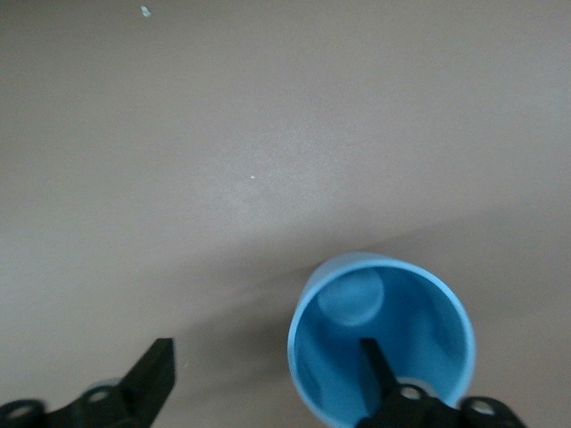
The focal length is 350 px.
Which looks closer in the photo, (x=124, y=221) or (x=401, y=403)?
(x=401, y=403)

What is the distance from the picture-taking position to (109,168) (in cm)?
25.7

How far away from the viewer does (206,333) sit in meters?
0.259

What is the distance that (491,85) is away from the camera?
249 millimetres

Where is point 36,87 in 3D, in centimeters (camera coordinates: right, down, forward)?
(-18.8, -9.7, 25.6)

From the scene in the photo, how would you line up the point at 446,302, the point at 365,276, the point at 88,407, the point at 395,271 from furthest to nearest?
the point at 365,276 > the point at 395,271 > the point at 446,302 > the point at 88,407

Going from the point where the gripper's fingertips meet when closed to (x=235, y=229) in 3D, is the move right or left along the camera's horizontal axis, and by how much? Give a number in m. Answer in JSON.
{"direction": "left", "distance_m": 0.029}

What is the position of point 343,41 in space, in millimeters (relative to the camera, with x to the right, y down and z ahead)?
(41, -129, 250)

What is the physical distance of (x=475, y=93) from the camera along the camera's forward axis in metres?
0.249

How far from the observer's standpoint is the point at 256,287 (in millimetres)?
257

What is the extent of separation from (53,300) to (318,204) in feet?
0.699

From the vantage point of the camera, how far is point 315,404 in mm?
152

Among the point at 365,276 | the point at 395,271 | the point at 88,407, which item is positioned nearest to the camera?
the point at 88,407

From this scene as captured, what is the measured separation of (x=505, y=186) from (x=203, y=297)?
23.7cm

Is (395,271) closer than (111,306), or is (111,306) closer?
(395,271)

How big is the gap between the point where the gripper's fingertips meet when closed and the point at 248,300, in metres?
0.095

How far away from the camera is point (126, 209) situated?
0.844 ft

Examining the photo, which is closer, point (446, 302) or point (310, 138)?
point (446, 302)

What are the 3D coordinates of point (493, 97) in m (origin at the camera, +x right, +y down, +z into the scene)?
(0.149, -0.088, 0.249)

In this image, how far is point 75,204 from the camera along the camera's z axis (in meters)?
0.258

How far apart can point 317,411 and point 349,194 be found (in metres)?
0.148

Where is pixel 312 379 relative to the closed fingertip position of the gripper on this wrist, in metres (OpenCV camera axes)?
(0.023, 0.019, 0.009)

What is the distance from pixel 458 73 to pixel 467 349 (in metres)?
0.195

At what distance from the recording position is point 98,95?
0.255m

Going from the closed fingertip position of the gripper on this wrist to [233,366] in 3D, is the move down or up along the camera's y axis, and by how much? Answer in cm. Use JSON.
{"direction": "down", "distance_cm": 4.9}

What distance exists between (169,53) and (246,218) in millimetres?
135

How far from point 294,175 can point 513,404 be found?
23.5cm
